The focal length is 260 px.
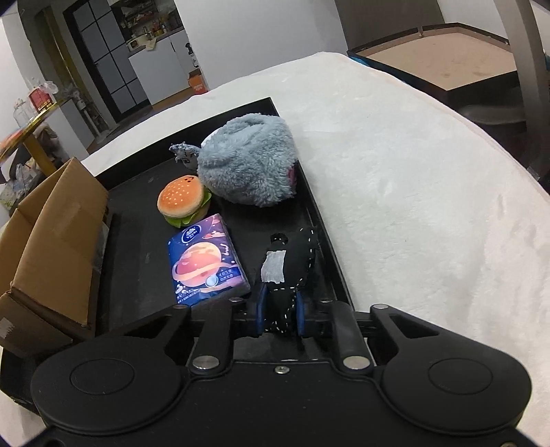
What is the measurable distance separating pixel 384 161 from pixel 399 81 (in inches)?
7.73

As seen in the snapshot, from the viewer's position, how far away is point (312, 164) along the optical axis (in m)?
0.213

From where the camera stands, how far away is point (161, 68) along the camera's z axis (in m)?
1.864

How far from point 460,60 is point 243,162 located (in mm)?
493

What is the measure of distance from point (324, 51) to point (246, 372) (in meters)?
1.543

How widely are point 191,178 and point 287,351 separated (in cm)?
15.6

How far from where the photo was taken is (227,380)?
55 millimetres

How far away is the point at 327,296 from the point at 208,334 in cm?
7.8

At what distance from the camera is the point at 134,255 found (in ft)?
0.673

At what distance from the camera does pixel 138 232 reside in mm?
225

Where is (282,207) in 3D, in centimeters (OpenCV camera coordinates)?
(0.2, -1.4, 19.1)

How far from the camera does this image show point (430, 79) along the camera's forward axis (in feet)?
1.014

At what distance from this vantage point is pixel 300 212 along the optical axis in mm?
184

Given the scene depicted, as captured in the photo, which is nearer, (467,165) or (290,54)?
(467,165)

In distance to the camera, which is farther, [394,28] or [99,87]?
[99,87]

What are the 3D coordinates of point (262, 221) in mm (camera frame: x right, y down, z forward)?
(-12, -3, 189)

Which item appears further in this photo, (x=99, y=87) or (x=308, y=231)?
(x=99, y=87)

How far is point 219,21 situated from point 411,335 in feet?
4.696

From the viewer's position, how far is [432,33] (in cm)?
40.8

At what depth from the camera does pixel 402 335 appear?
7.0 cm

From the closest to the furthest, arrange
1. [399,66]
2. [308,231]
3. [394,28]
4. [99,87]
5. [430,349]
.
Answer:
1. [430,349]
2. [308,231]
3. [399,66]
4. [394,28]
5. [99,87]

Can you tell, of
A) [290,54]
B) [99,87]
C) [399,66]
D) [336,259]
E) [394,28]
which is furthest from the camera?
[99,87]

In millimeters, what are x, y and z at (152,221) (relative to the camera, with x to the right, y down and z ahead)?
(-124, -4, 229)
